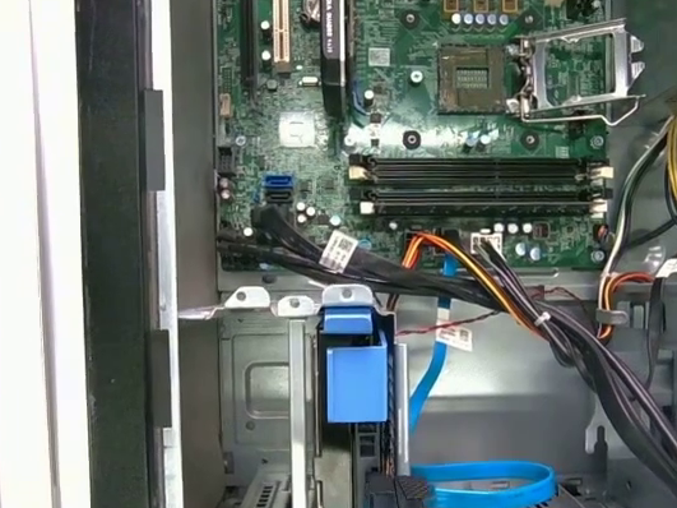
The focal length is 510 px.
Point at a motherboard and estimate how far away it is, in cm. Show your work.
Position in the image: (367, 119)
Edges: (217, 130), (606, 130)
Size in pixels = 606 - 217 = 389 px
Real size ≈ 24.6 cm
Distance from the camera = focal length × real size / size in pixels = 510 × 24.6 / 389 = 32.3 cm
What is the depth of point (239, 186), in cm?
31.2
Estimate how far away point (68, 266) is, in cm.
15.9
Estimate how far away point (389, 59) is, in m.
0.316
